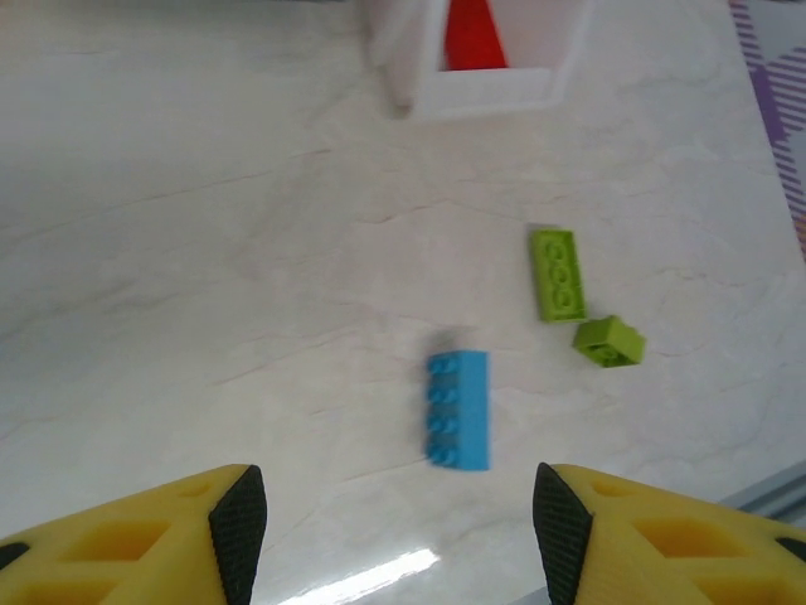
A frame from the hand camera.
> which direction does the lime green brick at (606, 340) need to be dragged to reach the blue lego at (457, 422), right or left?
left
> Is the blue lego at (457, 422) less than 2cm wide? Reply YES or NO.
NO
